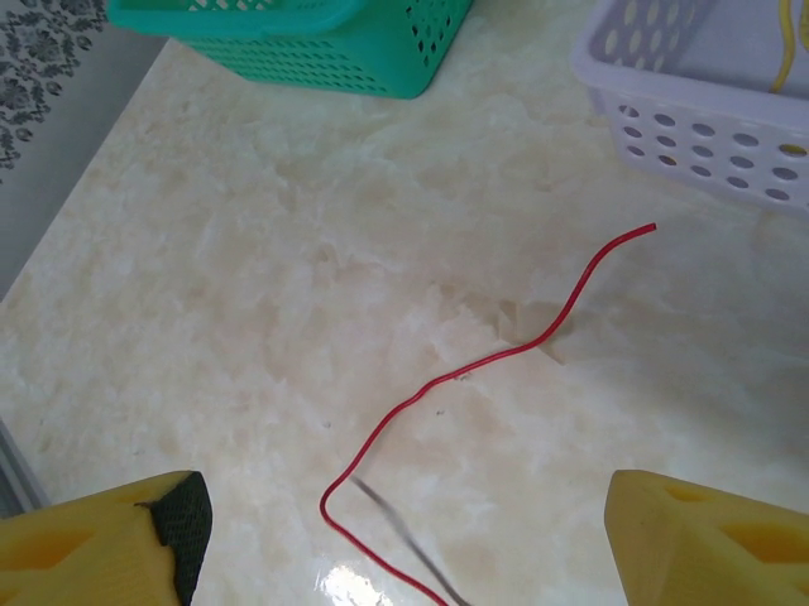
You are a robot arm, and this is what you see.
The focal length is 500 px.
[request] If the robot picked up the lilac basket at pixel 737,154 and set it down at the teal basket at pixel 369,47, would the object move farther from the camera or closer to the camera?
A) closer
B) farther
[reply] B)
[request] Is the lilac basket at pixel 737,154 over to the left of my hand?
A) No
B) Yes
[reply] A)
[request] If the robot picked up the lilac basket at pixel 737,154, would it need to carry it left or right to reach the teal basket at pixel 369,47?
A) right
B) left
[reply] B)
[request] Which vertical direction in the frame gets the teal basket at pixel 369,47 over to the lilac basket at pixel 737,154?
A) up
B) down
[reply] B)
